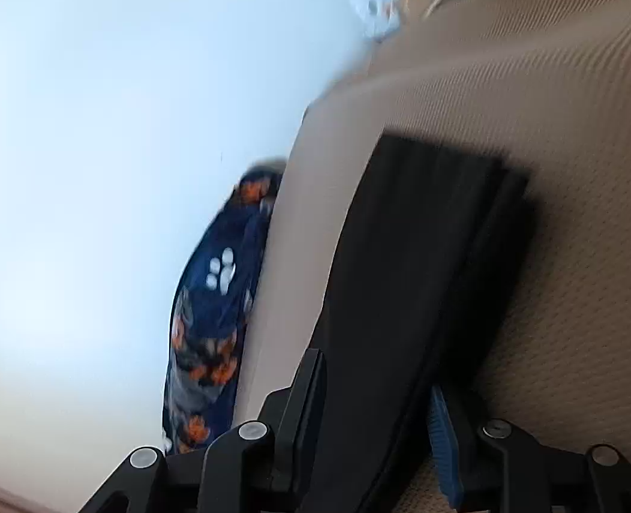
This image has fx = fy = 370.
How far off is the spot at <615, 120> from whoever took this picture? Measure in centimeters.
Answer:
The spot at <615, 120> is at a depth of 7.0 cm.
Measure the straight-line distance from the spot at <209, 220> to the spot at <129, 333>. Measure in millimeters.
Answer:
The actual distance between the spot at <209, 220> and the spot at <129, 333> is close to 333 mm.
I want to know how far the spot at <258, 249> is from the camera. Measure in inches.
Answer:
The spot at <258, 249> appears at a camera distance of 24.8 in.
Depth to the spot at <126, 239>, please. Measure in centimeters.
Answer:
Measured from the camera, the spot at <126, 239> is 70.8 cm away.
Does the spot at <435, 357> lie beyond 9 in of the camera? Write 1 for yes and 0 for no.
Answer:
0
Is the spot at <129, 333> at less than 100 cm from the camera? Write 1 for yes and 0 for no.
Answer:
1
